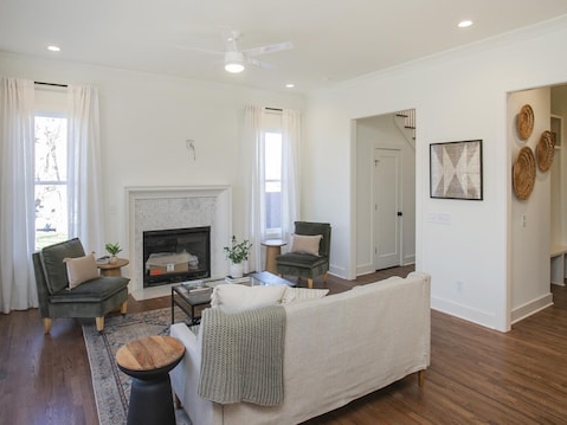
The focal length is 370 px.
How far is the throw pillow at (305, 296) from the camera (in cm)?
247.1
